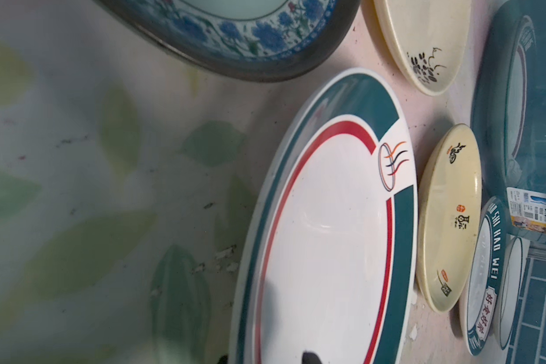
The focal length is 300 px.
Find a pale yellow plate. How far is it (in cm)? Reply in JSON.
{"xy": [451, 183], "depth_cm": 28.5}
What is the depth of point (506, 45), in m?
0.314
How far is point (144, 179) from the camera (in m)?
0.092
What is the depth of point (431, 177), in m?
0.221
